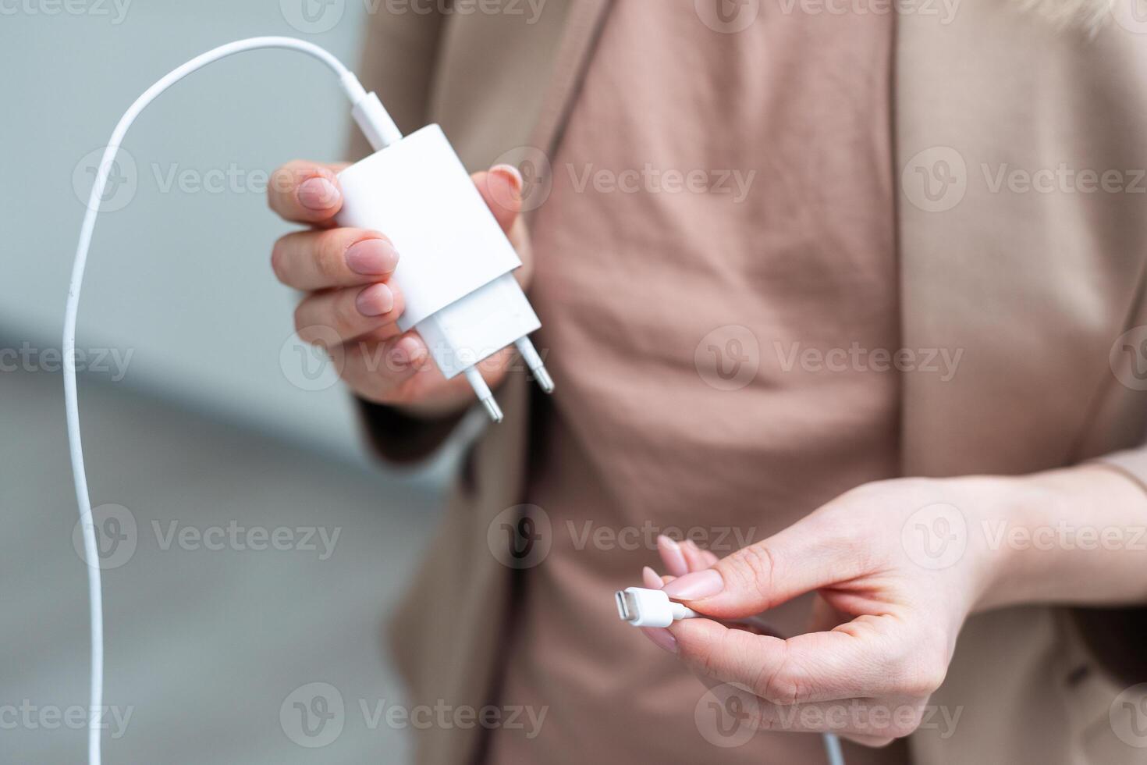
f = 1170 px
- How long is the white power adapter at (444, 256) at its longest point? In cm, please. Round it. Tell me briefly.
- Looks like 9 centimetres.
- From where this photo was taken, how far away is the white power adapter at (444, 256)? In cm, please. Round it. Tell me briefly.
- 32 centimetres.
